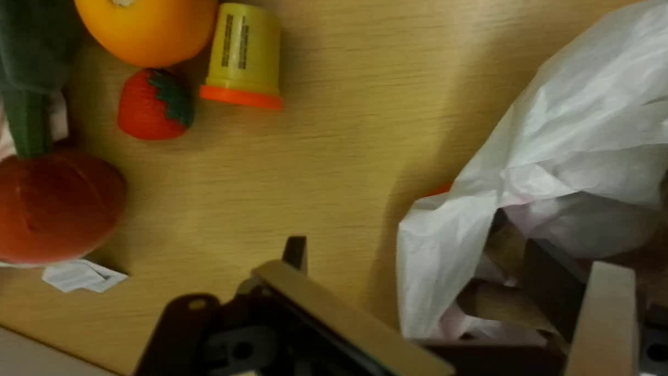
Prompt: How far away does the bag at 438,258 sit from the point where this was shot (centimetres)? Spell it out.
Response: Twenty-eight centimetres.

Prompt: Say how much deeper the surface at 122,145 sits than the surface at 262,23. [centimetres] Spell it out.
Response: Seven centimetres.

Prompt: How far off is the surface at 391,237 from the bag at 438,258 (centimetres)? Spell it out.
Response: Five centimetres.

